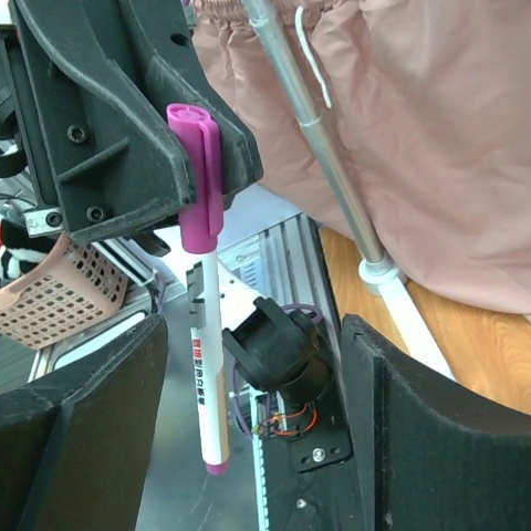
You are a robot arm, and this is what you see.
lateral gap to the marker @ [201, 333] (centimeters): 1.7 to the left
